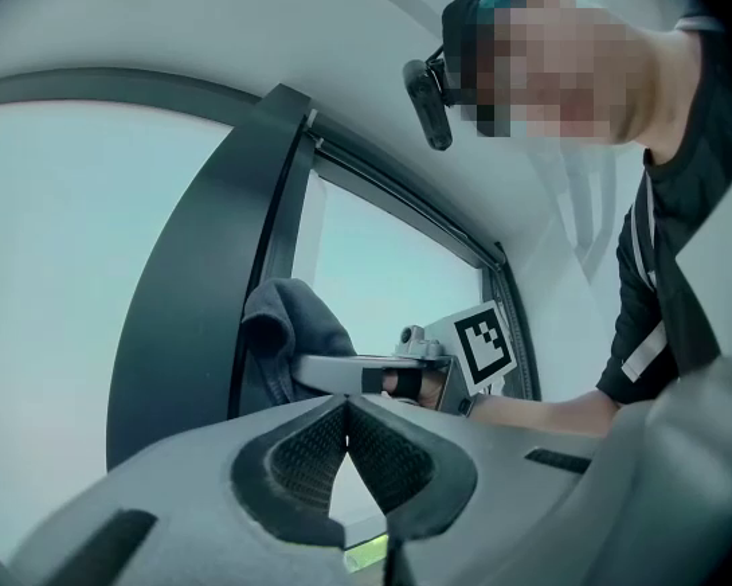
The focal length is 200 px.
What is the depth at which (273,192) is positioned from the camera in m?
0.18

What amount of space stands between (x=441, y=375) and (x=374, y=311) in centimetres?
28.8

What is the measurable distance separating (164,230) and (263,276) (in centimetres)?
9.2

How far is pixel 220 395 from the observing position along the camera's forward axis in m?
0.10

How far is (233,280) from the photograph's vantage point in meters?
0.13

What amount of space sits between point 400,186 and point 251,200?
340mm

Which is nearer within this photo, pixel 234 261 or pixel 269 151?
pixel 234 261

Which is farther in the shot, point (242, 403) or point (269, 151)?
point (269, 151)

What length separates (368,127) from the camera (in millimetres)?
393

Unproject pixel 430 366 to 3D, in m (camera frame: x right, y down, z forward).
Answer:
(0.051, 0.057, 0.153)

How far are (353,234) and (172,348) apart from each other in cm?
39.9

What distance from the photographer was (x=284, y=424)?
70 mm

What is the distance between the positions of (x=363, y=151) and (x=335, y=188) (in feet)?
0.38

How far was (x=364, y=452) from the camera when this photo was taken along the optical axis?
0.285 feet

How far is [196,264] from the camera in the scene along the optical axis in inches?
4.66

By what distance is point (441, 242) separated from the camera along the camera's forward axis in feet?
2.14

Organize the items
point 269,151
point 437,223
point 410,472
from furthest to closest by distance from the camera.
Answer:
1. point 437,223
2. point 269,151
3. point 410,472

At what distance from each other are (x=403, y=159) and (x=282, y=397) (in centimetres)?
57.1

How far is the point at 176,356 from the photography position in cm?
9.3

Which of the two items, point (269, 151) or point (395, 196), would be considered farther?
point (395, 196)

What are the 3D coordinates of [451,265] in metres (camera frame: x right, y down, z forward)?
(0.301, -0.096, 0.690)

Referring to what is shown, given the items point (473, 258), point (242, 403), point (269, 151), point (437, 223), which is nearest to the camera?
point (242, 403)

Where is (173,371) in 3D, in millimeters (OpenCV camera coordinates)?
(-118, 49, 89)
